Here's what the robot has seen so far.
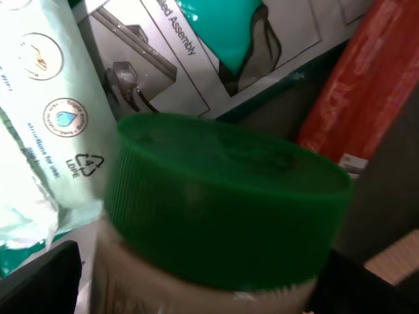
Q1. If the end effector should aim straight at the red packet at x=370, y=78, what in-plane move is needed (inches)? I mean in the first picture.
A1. right by 2.5 inches, then up by 2.1 inches

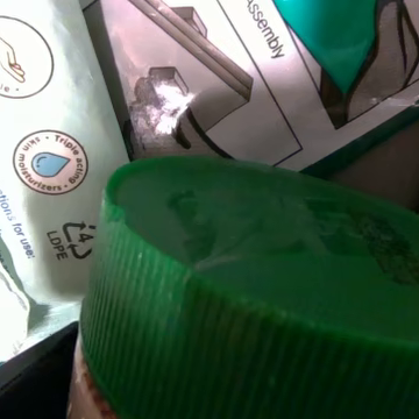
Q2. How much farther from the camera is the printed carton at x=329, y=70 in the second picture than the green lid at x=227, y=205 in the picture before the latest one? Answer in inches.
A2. 0.9 inches

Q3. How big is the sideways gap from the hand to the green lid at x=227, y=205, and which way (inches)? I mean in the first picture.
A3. right by 0.3 inches

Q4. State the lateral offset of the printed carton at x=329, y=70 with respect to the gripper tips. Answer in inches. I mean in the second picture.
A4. right by 0.8 inches

